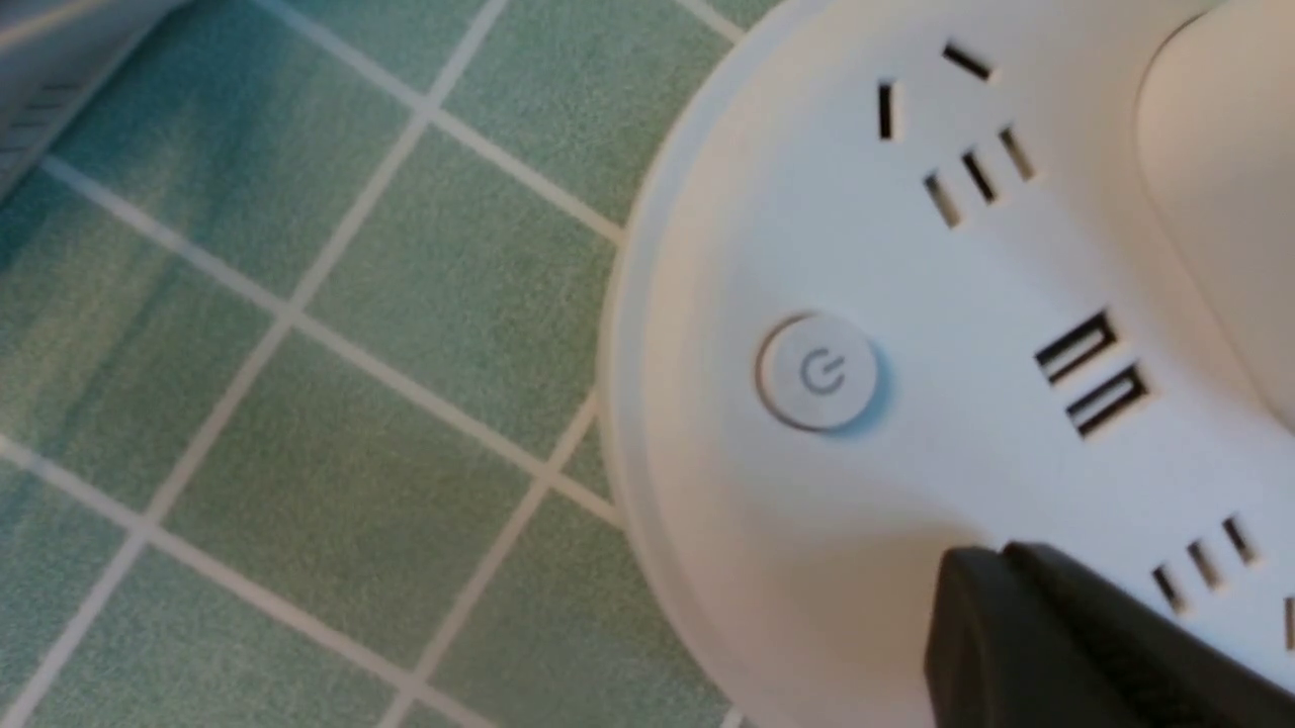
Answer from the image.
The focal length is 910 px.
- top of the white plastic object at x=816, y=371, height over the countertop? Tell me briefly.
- It reaches 3.1 centimeters.
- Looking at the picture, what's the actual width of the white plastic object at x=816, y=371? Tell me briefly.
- Just about 1.6 centimeters.
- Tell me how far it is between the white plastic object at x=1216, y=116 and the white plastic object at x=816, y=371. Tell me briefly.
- They're about 5.7 centimeters apart.
